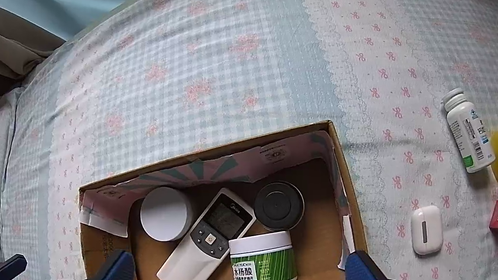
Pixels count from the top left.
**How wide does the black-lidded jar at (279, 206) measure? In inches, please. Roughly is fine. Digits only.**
2

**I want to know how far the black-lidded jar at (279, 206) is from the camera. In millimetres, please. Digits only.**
245

